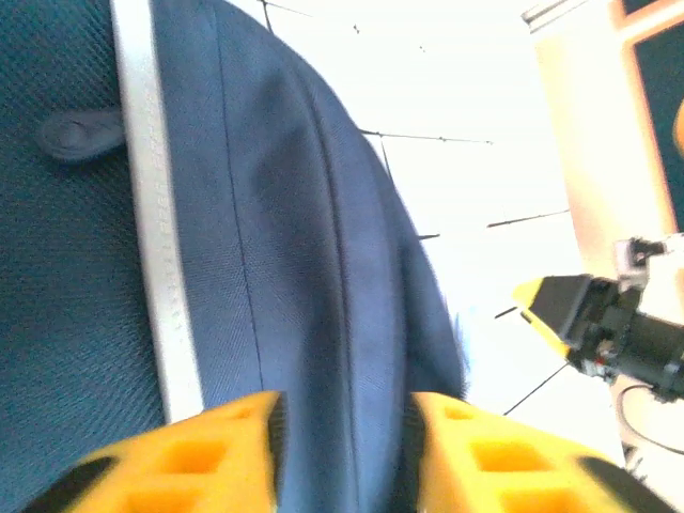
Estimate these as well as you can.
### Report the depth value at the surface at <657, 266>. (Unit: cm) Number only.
36.4

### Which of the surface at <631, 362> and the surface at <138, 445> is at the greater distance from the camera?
surface at <631, 362>

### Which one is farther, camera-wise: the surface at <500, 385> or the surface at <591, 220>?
surface at <591, 220>

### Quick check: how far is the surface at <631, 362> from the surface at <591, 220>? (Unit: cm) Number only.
41.5

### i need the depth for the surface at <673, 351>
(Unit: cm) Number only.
32.2

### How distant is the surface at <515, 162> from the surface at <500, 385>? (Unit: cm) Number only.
28.5

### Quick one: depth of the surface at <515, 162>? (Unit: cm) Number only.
55.0

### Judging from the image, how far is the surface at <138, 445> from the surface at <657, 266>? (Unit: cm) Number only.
42.8

